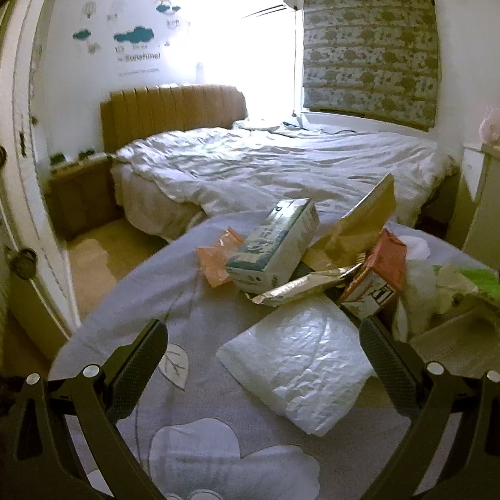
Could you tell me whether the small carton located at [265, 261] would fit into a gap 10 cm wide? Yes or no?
yes
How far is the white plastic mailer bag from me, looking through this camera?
It's about 16.1 cm away.
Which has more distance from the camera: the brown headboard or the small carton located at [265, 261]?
The brown headboard, by depth.
